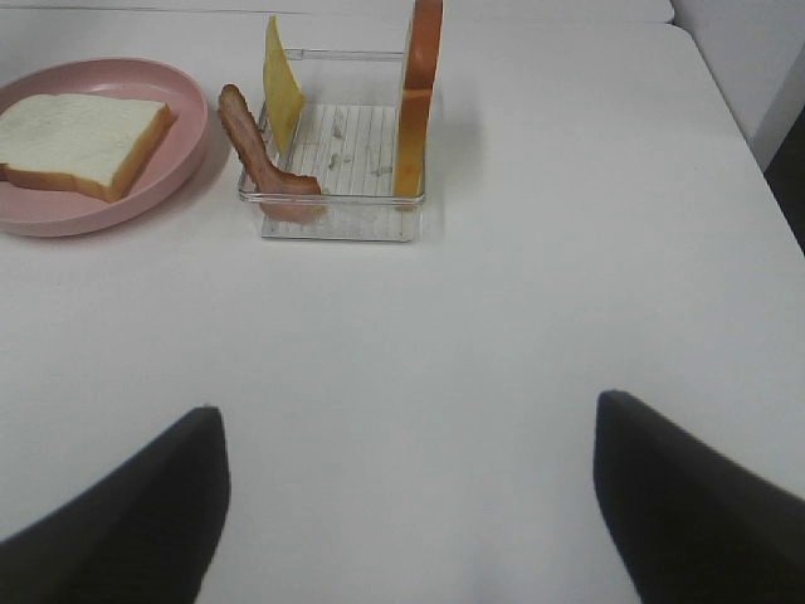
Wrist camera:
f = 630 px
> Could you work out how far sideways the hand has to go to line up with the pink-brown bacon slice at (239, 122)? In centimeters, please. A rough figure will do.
left 11 cm
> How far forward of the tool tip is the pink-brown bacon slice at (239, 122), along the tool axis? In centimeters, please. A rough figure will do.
35 cm
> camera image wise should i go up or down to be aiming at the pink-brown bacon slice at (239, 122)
up
